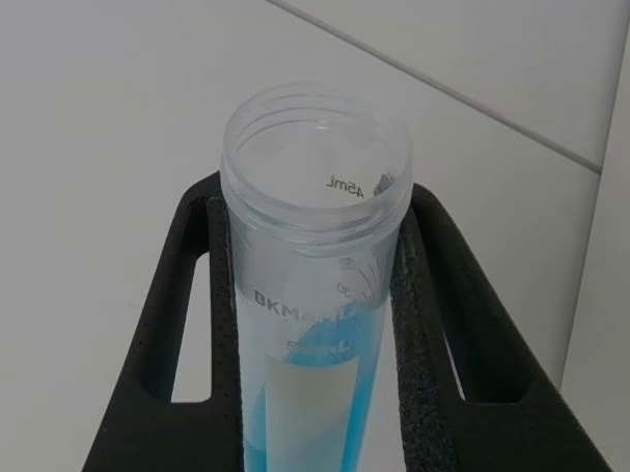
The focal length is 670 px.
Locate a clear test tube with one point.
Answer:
[316, 308]

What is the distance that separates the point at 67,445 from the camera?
0.31 meters

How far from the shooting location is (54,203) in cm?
32.0

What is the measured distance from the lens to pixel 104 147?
13.15 inches

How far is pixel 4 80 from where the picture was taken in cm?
31.8

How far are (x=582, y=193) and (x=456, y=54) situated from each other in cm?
12.8

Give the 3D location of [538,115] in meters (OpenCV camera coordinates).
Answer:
(0.146, -0.080, 0.456)

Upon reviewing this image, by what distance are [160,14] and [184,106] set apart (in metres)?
0.05

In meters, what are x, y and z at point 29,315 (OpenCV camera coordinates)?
(-0.136, 0.038, 0.308)

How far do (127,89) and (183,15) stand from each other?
55 millimetres

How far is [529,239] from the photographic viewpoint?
441 millimetres

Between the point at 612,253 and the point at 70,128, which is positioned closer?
the point at 70,128

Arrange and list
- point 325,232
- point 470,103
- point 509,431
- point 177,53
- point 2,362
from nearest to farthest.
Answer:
point 509,431, point 325,232, point 2,362, point 177,53, point 470,103

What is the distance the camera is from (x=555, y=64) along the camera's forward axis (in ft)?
1.53

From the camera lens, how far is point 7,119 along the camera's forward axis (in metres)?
0.32

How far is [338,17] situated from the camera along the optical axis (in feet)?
1.32

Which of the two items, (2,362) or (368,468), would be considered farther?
(368,468)

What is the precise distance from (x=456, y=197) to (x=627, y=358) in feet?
0.45
